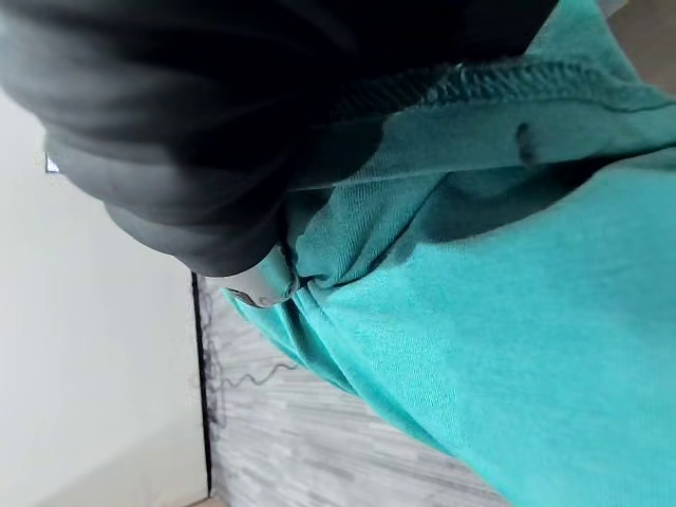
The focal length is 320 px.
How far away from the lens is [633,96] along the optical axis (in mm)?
68

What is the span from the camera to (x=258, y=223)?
0.225 feet

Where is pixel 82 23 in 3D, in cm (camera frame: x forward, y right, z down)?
(4.5, -3.6, -3.5)

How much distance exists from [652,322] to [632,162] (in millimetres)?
35

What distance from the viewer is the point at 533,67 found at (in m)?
0.070

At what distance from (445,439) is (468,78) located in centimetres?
8.7

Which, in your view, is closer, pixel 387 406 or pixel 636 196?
pixel 636 196

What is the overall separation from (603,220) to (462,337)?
1.51 inches

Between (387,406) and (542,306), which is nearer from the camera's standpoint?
(542,306)

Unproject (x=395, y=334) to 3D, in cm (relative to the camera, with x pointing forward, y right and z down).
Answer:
(8.5, 1.7, 1.8)

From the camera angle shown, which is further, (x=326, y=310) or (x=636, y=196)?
(x=326, y=310)

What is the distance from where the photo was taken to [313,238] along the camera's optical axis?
7.9 centimetres

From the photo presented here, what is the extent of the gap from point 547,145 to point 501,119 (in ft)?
0.040

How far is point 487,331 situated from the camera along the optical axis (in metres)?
0.070

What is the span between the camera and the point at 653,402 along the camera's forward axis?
62mm

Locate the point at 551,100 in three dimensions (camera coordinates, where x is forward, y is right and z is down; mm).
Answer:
(71, 49, -37)

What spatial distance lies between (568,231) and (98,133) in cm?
9.1

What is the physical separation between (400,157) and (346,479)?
1346 millimetres

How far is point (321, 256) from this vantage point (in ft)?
0.262

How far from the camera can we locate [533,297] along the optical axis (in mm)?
66

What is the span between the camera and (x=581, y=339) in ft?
0.220
